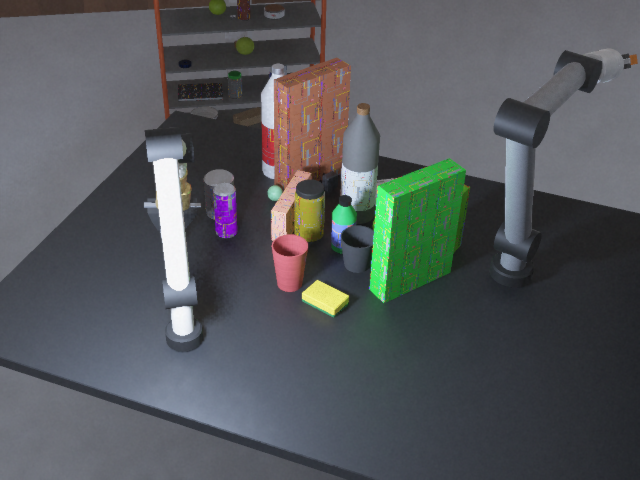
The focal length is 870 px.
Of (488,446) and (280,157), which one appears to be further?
(280,157)

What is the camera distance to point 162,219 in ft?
5.45

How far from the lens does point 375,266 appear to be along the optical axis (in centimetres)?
192.1

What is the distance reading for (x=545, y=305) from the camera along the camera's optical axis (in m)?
1.95

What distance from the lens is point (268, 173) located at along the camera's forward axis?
231.7 cm

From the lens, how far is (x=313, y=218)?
2.06 metres

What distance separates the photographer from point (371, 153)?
80.74 inches

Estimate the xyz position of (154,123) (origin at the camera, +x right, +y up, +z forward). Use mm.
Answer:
(-749, 527, 3924)

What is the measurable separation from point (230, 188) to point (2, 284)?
0.56m

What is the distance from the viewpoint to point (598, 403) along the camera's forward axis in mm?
1730

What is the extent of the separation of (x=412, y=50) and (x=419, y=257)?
2.84m

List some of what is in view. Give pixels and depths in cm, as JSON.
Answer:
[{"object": "cup", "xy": [357, 248], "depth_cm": 196.4}, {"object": "bottle", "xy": [361, 163], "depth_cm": 206.1}]

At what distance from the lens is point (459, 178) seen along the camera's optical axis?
1856 mm

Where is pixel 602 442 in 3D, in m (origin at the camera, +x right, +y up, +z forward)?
(0.539, -0.386, 1.654)

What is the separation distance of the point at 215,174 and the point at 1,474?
3.532 feet

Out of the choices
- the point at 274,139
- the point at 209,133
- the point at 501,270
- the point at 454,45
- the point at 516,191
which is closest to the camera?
the point at 516,191

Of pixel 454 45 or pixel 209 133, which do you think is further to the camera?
pixel 454 45

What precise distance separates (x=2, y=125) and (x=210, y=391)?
102.11 inches
